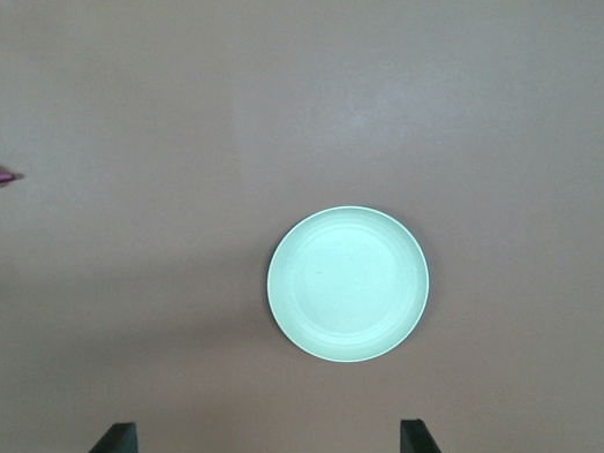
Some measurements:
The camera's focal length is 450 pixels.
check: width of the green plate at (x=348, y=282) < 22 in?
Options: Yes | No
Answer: Yes
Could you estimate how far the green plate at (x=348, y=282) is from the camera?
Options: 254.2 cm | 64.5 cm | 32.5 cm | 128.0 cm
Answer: 64.5 cm
